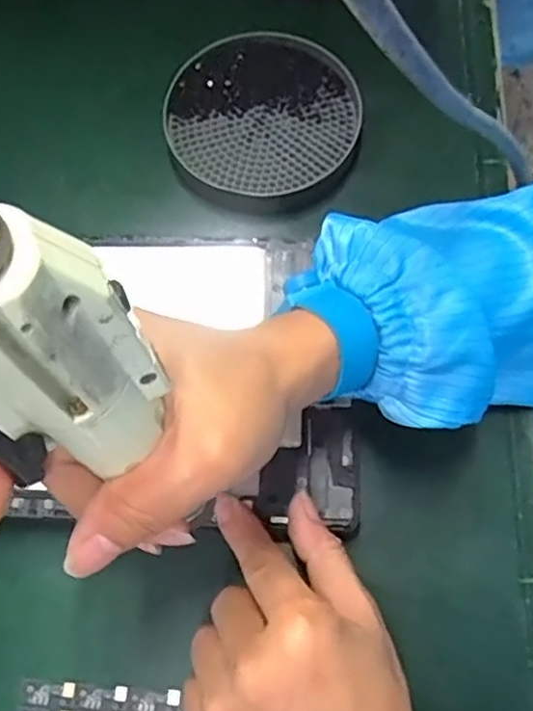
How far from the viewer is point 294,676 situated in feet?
0.77

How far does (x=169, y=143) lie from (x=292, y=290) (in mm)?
171

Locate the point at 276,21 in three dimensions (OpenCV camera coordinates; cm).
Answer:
(0.6, -21.5, 42.6)

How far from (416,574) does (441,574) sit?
0.01 meters

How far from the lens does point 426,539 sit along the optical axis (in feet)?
1.07

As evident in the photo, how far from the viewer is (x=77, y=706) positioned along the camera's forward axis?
29.7cm

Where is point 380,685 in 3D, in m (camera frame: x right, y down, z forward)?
(0.043, 0.124, 0.246)

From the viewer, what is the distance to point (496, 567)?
12.51 inches

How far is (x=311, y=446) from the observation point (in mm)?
314

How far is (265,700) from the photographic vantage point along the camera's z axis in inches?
9.18

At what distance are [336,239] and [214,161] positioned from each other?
0.14 meters

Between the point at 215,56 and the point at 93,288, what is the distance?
29.8cm

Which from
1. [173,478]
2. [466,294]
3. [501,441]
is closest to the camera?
[173,478]

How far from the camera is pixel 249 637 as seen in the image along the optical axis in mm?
249

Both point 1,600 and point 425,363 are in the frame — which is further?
point 1,600

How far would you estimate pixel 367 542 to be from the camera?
1.067ft

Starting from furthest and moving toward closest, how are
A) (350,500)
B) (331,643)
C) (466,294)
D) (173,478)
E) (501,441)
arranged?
(501,441) → (350,500) → (466,294) → (331,643) → (173,478)

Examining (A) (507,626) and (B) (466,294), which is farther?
(A) (507,626)

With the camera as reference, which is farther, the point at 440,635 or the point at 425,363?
the point at 440,635

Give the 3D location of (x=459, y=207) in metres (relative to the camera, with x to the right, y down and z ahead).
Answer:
(0.087, -0.067, 0.303)

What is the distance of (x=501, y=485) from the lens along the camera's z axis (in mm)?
330

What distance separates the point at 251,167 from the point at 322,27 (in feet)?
0.41

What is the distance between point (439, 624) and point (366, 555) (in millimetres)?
45
